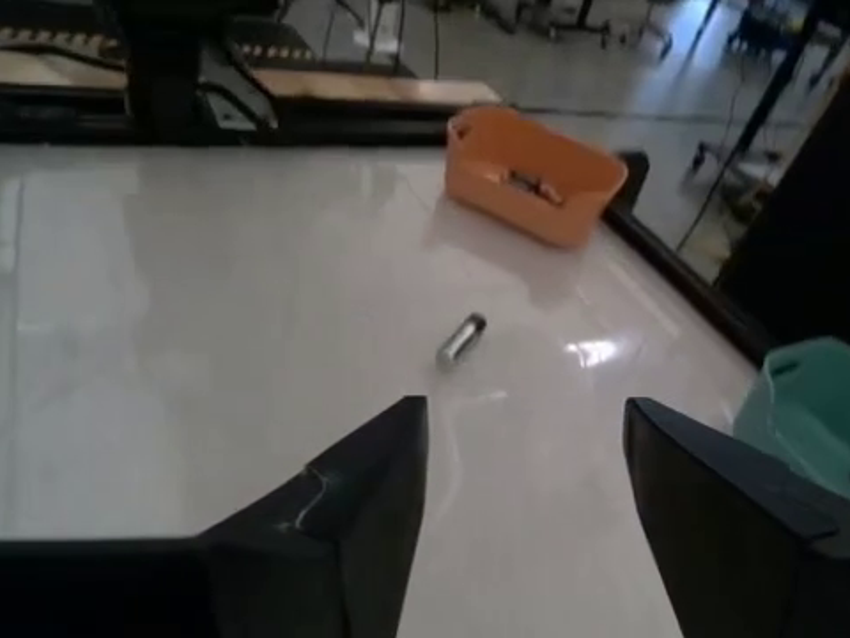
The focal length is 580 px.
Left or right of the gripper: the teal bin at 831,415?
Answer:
Right
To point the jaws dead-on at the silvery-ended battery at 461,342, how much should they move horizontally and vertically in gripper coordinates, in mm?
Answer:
16 mm left, then 85 mm down
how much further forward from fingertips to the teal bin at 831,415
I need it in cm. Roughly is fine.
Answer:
25 cm
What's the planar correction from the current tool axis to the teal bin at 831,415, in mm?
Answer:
237 mm right, then 141 mm down
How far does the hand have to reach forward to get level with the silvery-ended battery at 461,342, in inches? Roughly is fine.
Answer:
10 in
